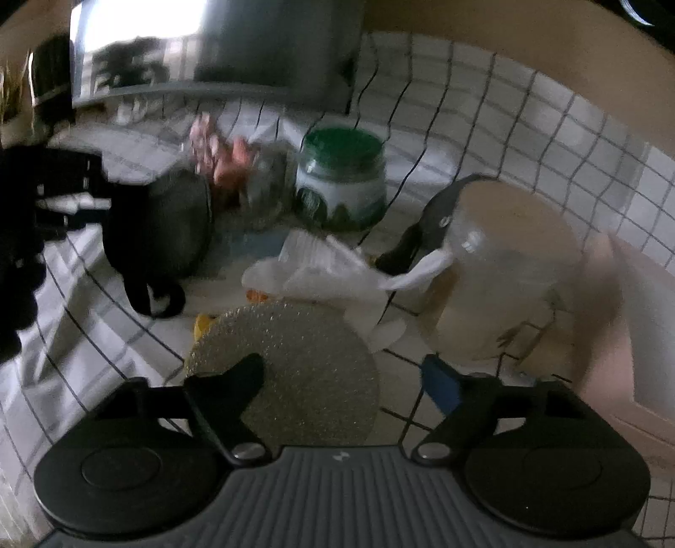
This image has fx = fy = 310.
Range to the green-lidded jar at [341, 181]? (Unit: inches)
8.9 inches
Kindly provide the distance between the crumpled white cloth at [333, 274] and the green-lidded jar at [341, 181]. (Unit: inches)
3.1 inches
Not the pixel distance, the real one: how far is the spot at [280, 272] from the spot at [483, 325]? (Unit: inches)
4.9 inches
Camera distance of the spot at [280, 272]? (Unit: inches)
7.6 inches
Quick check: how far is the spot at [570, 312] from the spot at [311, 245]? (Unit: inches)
9.5 inches
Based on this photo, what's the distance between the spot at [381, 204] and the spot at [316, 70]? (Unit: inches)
5.8 inches
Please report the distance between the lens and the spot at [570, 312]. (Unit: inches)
8.9 inches
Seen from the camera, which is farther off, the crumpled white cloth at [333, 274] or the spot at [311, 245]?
The spot at [311, 245]
